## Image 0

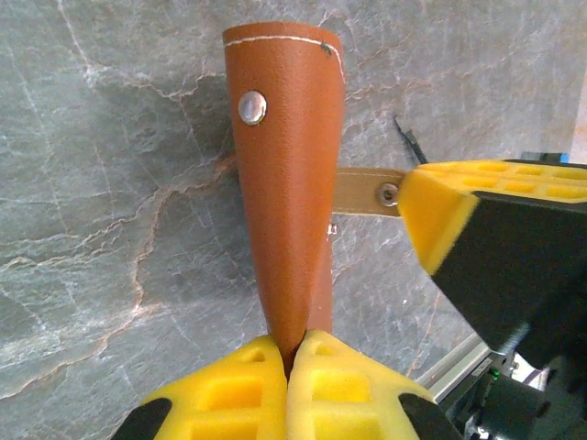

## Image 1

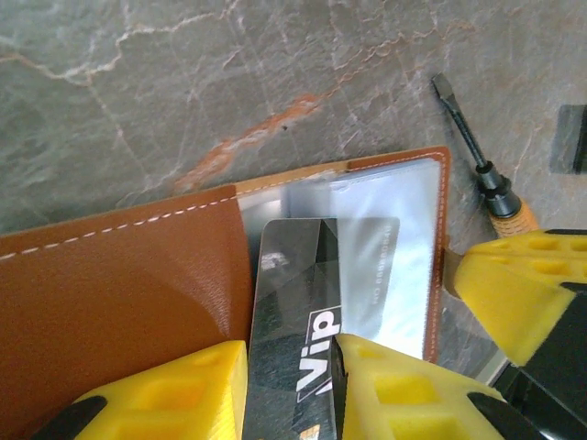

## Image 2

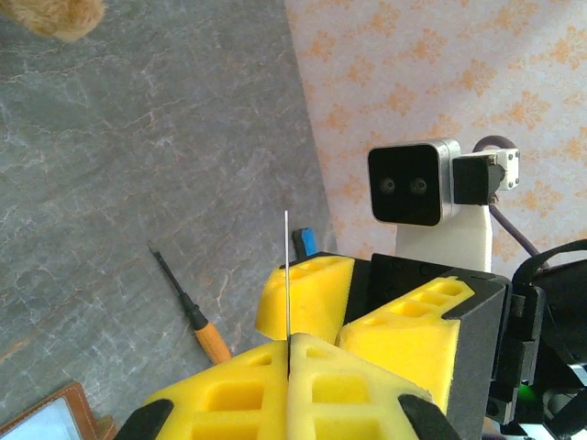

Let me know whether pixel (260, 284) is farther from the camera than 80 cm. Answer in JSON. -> {"estimate": false}
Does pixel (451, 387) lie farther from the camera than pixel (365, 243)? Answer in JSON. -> {"estimate": false}
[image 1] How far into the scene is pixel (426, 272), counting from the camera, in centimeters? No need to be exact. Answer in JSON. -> {"estimate_cm": 14}
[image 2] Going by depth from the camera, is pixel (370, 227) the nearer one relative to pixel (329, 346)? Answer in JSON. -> {"estimate": false}
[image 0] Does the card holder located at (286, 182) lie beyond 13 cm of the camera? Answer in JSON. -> {"estimate": false}
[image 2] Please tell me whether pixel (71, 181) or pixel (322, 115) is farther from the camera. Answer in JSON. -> {"estimate": "pixel (322, 115)"}
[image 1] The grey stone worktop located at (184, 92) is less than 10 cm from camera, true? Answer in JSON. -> {"estimate": true}
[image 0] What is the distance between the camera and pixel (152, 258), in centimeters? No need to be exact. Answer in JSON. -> {"estimate_cm": 12}
